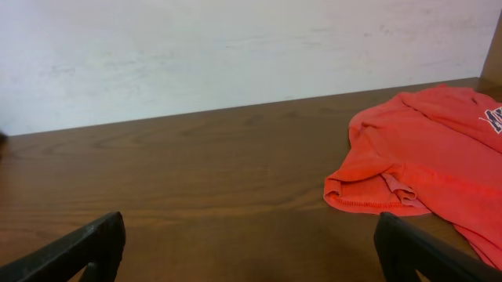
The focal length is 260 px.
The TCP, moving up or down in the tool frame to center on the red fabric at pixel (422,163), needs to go 95 millimeters down.
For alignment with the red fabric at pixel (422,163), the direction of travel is right.
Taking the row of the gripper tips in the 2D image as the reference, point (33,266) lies below it.
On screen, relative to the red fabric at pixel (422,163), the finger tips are lower.
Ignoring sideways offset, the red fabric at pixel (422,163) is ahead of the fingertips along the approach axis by 219 millimeters.
